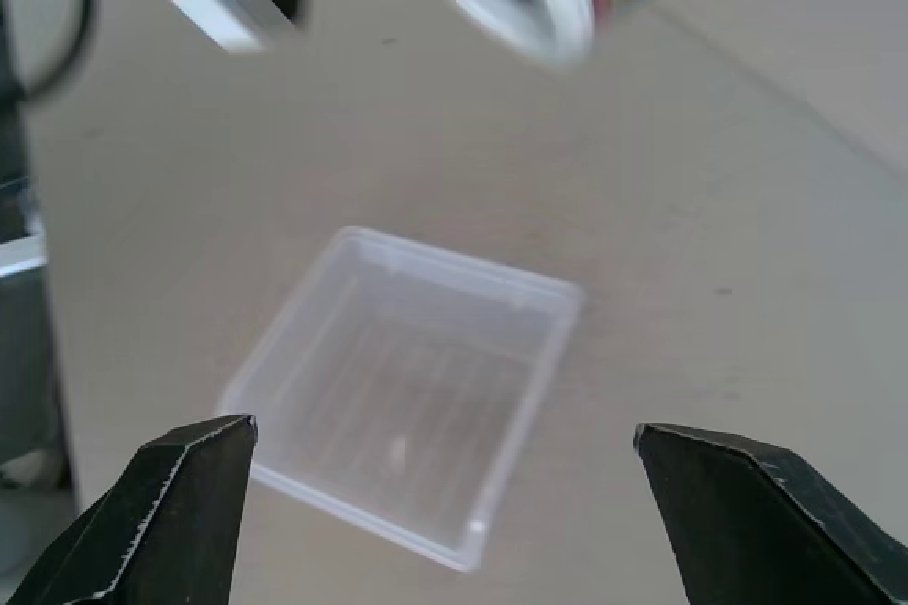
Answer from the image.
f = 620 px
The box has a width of 0.126 m.
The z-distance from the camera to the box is 0.264 m.
